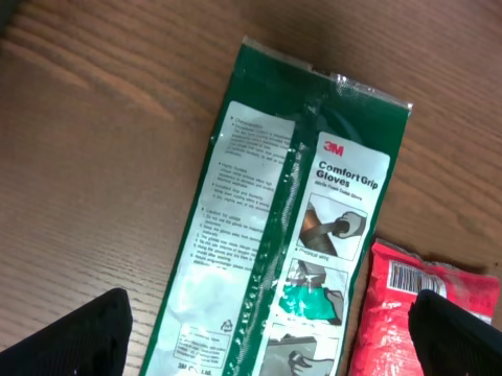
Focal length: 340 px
<question>From the wrist camera view, how far is the green package @ 305,139 from the fingertips?</question>
<answer>Looks like 16.9 cm.</answer>
